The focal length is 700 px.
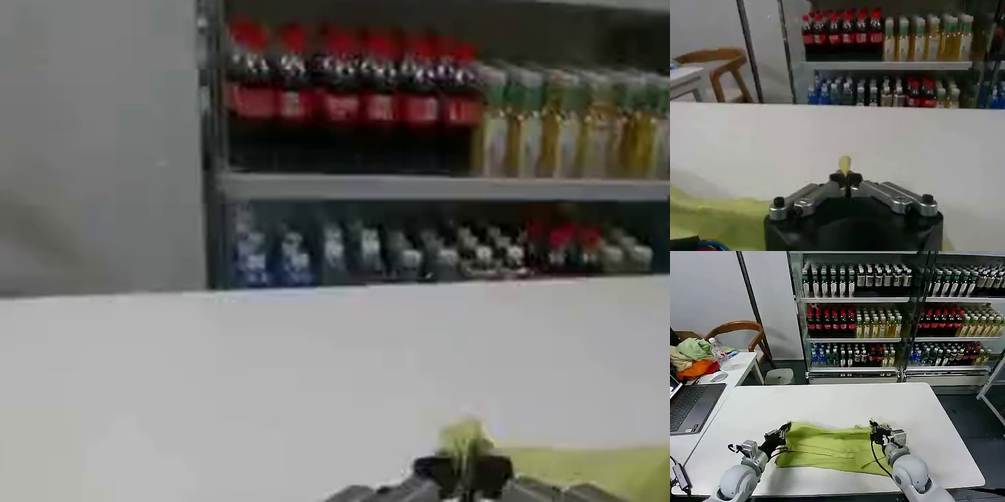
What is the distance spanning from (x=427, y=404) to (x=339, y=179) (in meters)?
0.885

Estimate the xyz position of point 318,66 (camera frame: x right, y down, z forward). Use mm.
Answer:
(-25, -317, 1232)

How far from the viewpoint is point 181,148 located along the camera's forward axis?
176.0 centimetres

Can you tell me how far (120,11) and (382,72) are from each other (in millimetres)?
738

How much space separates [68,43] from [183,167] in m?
0.362

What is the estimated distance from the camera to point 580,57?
163.7 centimetres

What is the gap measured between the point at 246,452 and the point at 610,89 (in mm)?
1196

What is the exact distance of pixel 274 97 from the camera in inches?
47.82

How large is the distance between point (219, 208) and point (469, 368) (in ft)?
2.582

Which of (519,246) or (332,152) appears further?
(519,246)

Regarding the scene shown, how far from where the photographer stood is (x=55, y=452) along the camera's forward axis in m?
0.331

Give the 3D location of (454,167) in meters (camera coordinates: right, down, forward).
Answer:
(0.228, -0.158, 1.307)

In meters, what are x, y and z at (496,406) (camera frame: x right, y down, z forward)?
(0.089, 0.085, 0.369)

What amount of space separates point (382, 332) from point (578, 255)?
3.362ft

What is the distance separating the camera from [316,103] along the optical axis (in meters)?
1.232

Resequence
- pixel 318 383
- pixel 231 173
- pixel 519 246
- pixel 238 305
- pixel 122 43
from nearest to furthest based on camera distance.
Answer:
pixel 318 383 < pixel 238 305 < pixel 231 173 < pixel 519 246 < pixel 122 43

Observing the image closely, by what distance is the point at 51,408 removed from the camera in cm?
36.8

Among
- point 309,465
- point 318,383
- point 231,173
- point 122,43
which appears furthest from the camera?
point 122,43

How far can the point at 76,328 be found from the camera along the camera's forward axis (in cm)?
46.1

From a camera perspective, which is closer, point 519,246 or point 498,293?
point 498,293

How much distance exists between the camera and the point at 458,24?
1570 millimetres

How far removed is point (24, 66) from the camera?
5.503ft

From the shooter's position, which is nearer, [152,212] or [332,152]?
[332,152]
